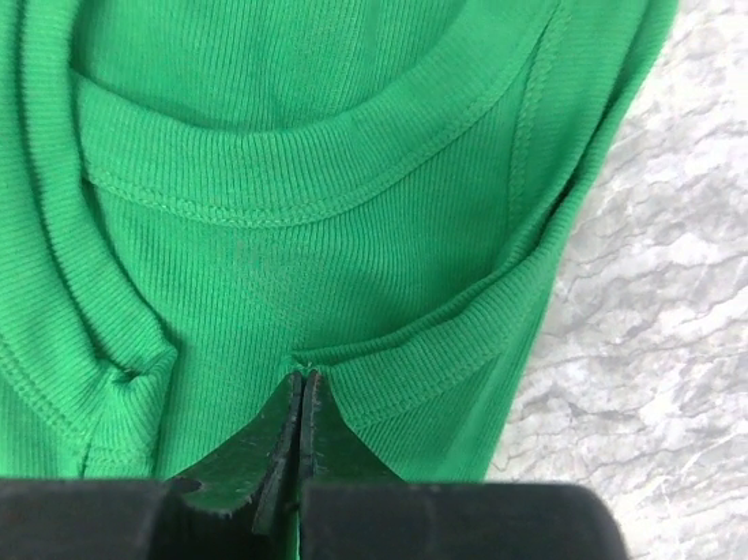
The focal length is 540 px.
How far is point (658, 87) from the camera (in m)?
0.16
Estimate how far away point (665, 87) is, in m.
0.16
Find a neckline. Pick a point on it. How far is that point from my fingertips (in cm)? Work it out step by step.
Where the fingertips would meet: at (305, 389), depth ≈ 14.9 cm
Neckline: at (293, 176), depth ≈ 14.1 cm
Forward = object depth − fingertip depth = 14.1 − 14.9 = -0.8 cm
Right of the fingertips ≈ -0.3 cm
Down from the fingertips ≈ -5.7 cm
Distance = √(forward² + right² + down²) = √((-0.8)² + (-0.3)² + (-5.7)²) = 5.8 cm
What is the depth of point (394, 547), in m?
0.03
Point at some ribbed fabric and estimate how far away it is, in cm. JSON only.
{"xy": [160, 206], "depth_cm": 13.8}
